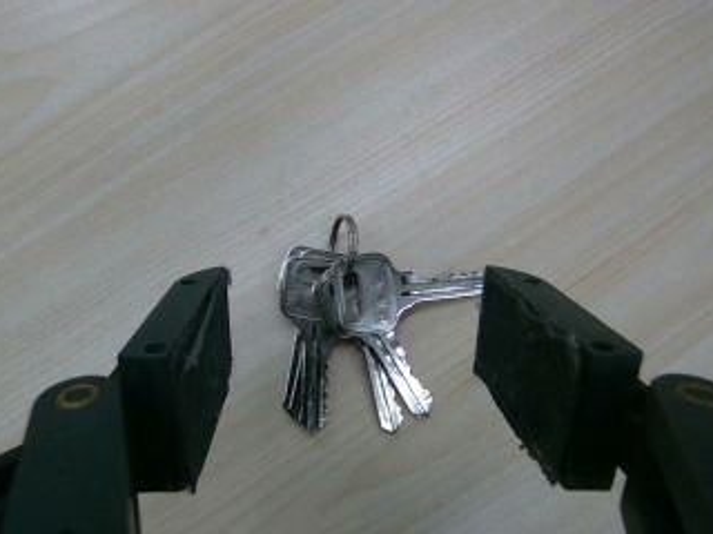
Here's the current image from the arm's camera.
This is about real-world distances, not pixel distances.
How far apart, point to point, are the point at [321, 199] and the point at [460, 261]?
About 51 millimetres
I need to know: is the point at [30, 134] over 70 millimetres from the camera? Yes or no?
Yes
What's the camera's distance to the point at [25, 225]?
About 156 millimetres
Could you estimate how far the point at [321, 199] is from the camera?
About 166 millimetres
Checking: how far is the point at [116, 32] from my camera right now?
About 174 millimetres
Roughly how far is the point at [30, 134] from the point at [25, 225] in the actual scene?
About 35 millimetres
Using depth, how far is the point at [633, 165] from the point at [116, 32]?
About 195 millimetres
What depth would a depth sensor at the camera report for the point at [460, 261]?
About 165 millimetres
